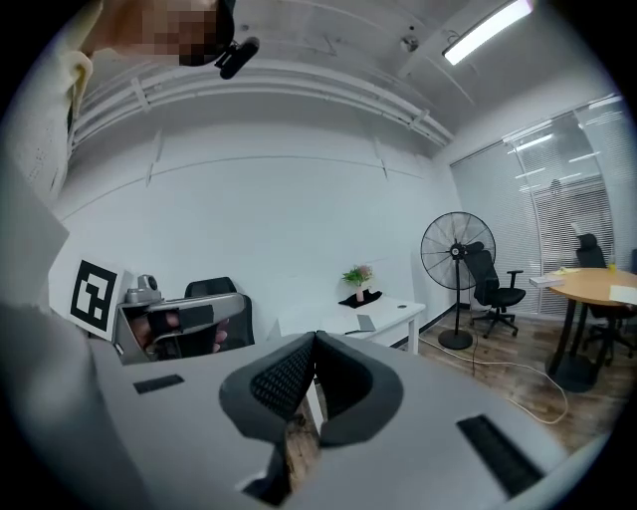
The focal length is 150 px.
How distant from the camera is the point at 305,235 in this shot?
1203 millimetres

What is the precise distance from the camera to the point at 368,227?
141.3cm

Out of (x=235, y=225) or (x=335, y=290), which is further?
(x=335, y=290)

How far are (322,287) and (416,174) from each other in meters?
2.058

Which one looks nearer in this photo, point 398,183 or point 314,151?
point 314,151

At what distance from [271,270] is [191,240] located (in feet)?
2.136

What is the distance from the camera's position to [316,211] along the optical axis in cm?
124.3

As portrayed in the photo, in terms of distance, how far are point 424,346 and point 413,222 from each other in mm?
1466

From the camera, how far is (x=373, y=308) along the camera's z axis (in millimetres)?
996

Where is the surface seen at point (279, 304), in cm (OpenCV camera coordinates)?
(-29.7, 34.2, 111.2)

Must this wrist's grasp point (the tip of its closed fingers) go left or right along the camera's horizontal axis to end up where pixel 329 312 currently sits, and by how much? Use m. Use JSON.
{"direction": "right", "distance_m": 0.096}

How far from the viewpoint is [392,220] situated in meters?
1.529

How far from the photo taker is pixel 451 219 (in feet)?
3.832

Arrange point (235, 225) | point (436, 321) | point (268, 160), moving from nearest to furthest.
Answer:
point (235, 225)
point (268, 160)
point (436, 321)

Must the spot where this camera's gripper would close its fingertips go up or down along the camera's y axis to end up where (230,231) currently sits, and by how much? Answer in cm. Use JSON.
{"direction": "up", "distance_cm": 26.3}

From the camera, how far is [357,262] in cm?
135.2

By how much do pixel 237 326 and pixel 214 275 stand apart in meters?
0.400

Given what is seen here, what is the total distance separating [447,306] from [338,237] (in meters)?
2.113

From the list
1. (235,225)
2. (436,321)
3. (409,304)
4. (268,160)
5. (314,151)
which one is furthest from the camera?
(436,321)

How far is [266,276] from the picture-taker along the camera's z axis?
3.583ft

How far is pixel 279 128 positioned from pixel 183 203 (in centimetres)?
110.3

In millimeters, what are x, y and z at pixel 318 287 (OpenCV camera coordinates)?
(1, 226, 1220)

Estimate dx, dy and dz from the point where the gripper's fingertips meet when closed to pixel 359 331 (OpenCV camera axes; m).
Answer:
(0.218, 0.308, 0.599)

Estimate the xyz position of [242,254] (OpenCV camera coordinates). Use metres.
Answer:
(-0.556, -0.039, 1.042)

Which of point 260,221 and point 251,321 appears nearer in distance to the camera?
point 251,321

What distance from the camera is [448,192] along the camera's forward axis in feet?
5.996

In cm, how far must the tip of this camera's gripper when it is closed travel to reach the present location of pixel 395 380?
7.1
